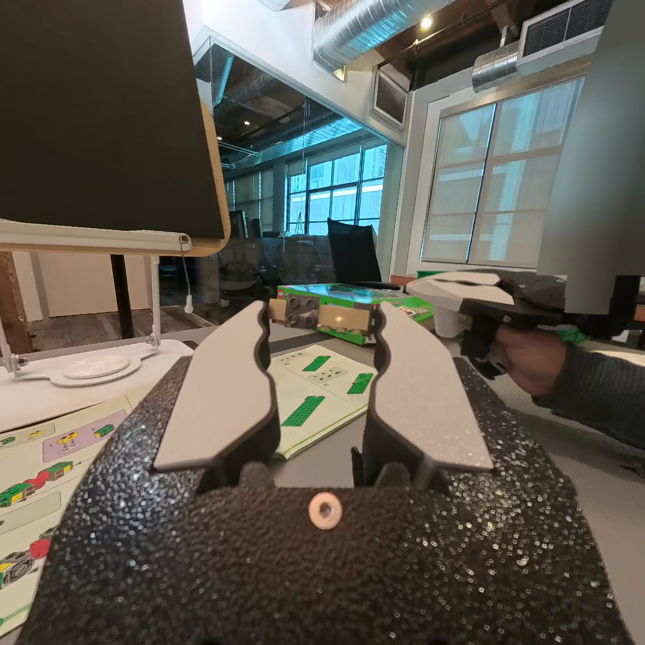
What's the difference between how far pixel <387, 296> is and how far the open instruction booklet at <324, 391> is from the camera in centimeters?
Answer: 23.9 cm
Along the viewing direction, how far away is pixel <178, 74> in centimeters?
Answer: 35.7 cm
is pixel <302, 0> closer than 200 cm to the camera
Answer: no
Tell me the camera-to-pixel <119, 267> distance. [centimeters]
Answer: 124.2 cm
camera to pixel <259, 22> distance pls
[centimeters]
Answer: 230.5 cm
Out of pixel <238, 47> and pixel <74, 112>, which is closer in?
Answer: pixel <74, 112>
